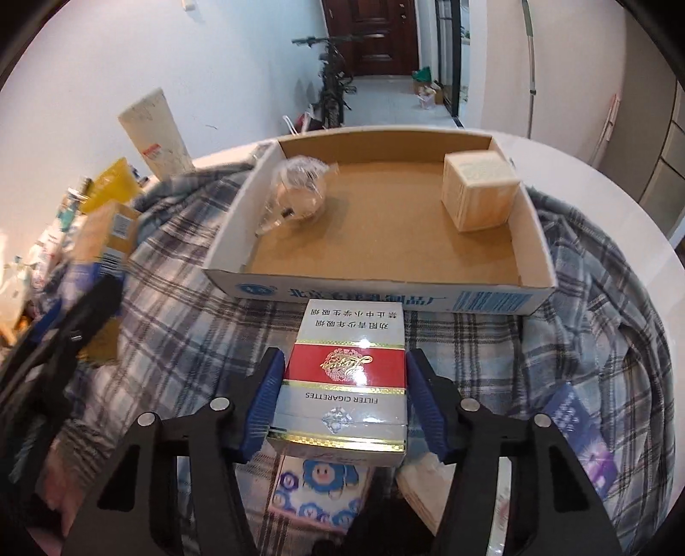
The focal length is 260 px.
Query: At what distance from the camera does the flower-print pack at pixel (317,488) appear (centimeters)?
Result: Somewhere near 10.3 centimeters.
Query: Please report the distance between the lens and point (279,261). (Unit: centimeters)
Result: Its depth is about 21.5 centimeters.
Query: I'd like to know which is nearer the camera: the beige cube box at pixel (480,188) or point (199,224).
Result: Going with the beige cube box at pixel (480,188).
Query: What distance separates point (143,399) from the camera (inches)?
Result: 6.4 inches.
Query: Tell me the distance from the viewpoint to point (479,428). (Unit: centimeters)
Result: That's 6.3 centimeters.
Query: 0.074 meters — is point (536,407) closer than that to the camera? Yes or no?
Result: No
